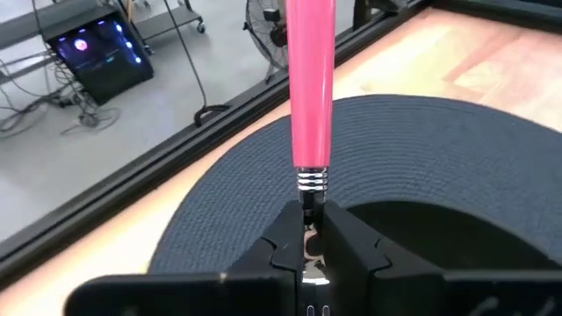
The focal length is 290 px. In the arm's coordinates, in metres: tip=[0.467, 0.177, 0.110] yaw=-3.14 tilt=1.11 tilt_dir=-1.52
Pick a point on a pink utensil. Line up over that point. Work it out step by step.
Pink utensil: at (313, 79)
Where the gripper would land: (309, 210)
Gap right in the image: about 0.004 m
Gap up in the image: about 0.019 m
Image right, in the arm's axes = (cos(yaw), sin(yaw)) = (cos(-3.14), sin(-3.14)) = (-1.000, -0.002)
Image up, in the arm's axes = (-sin(yaw), cos(yaw)) = (0.002, -1.000)
Move = gap right * image right + gap up * image up = 0.004 * (-1.000, -0.002) + 0.019 * (0.002, -1.000) = (-0.004, -0.019) m
Goal = tip + move = (0.467, 0.177) + (-0.004, -0.019) = (0.463, 0.158) m
Distance to move = sqrt((-0.004)^2 + (-0.019)^2) = 0.019 m
Already lined up (within 0.02 m)? 0.019 < 0.02, so yes
